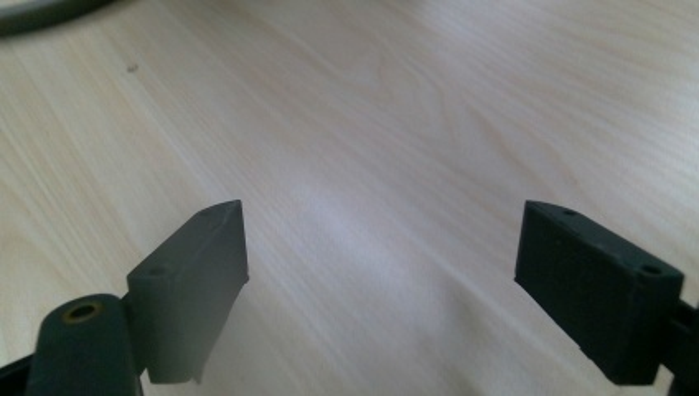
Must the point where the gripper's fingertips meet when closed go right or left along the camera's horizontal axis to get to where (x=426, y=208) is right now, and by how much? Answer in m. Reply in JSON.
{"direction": "right", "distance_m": 0.022}

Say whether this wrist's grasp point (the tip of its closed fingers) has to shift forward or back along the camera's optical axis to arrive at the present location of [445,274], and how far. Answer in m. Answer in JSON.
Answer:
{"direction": "forward", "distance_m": 0.020}

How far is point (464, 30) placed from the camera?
7.90 inches

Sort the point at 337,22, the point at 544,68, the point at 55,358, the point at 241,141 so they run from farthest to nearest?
the point at 337,22, the point at 544,68, the point at 241,141, the point at 55,358

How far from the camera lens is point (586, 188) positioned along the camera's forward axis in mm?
149

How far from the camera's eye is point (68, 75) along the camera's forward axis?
0.612 feet

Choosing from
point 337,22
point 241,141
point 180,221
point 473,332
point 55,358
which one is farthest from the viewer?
point 337,22

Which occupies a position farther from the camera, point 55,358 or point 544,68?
point 544,68

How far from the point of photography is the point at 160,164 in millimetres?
158

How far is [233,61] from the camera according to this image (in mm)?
190

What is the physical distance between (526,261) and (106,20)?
25.3cm

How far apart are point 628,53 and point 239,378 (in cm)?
24.1

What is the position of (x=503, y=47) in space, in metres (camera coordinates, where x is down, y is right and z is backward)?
(-0.082, 0.084, -0.193)

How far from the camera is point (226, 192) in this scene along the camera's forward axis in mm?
150

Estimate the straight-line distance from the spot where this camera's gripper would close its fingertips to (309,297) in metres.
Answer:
0.041

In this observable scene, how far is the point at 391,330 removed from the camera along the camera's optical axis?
0.402ft

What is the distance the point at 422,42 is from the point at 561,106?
7.8 cm

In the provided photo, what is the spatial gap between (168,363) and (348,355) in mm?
68

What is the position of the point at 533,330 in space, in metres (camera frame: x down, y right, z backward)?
(0.046, 0.063, -0.122)

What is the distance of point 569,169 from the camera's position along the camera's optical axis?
15.4cm

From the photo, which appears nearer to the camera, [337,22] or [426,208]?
[426,208]

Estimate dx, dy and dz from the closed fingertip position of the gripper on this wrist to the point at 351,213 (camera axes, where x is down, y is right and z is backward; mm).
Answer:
(0, -8, -32)

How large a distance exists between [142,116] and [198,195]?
5.8cm

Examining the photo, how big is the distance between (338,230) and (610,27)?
0.196 metres

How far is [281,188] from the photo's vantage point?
0.494ft

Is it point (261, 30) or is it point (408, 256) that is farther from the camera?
point (261, 30)

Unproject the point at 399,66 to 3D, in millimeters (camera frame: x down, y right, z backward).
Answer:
(-68, 27, -187)
